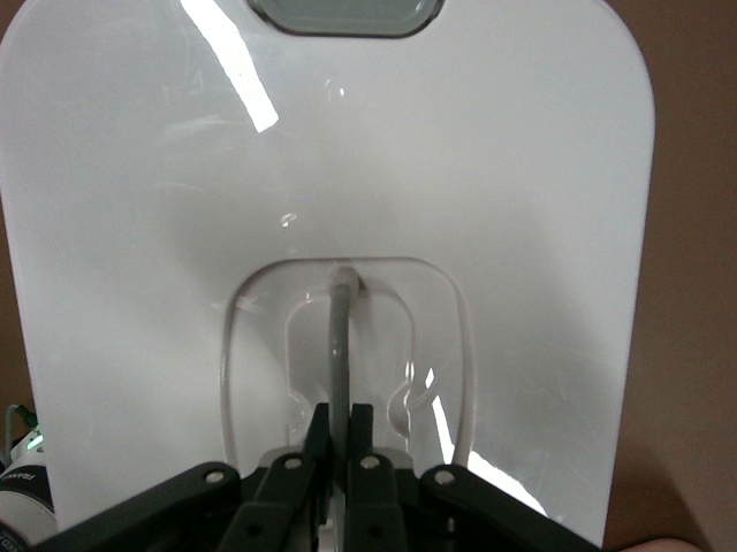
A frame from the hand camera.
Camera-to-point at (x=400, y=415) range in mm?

roughly 191 mm

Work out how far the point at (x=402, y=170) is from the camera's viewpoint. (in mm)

roughly 167 mm

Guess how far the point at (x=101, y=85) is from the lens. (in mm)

roughly 151 mm

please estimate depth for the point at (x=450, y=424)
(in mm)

roughly 196 mm

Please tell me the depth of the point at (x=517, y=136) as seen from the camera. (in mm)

roughly 165 mm

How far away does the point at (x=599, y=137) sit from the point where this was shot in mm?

roughly 168 mm

